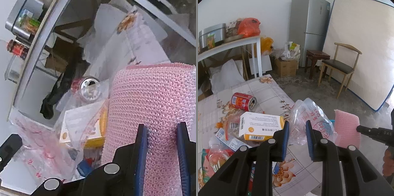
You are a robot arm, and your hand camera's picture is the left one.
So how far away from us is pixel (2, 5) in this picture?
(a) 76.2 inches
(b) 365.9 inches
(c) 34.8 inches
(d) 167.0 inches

a

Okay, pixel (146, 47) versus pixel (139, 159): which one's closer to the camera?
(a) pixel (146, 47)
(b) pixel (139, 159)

b

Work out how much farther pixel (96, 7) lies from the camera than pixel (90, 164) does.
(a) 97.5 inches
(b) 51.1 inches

b

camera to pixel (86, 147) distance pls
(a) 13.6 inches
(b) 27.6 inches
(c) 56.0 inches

a

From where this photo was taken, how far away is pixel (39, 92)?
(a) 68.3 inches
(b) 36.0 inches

a

